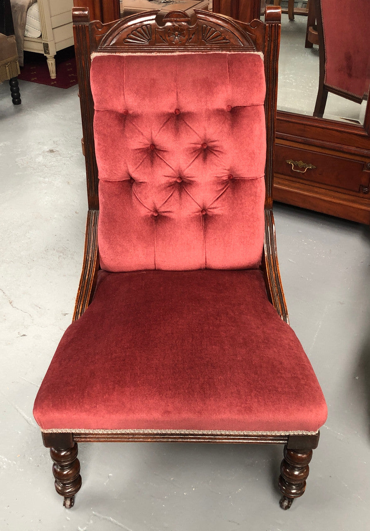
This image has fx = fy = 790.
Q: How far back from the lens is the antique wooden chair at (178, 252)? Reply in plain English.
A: In camera coordinates, the antique wooden chair at (178, 252) has a depth of 184 centimeters.
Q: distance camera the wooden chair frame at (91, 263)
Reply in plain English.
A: The wooden chair frame at (91, 263) appears at a camera distance of 183 centimeters.
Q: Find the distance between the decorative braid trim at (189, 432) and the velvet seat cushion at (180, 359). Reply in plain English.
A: The vector from the decorative braid trim at (189, 432) to the velvet seat cushion at (180, 359) has a length of 15 centimeters.
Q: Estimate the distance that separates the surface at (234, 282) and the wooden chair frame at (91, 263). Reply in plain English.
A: Going straight from the surface at (234, 282) to the wooden chair frame at (91, 263) covers 33 centimeters.
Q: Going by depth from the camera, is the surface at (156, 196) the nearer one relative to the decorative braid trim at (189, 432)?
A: no
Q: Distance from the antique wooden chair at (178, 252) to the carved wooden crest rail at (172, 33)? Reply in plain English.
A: The carved wooden crest rail at (172, 33) and the antique wooden chair at (178, 252) are 50 centimeters apart.
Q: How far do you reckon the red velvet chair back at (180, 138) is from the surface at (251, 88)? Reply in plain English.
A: The actual distance between the red velvet chair back at (180, 138) and the surface at (251, 88) is close to 19 centimeters.
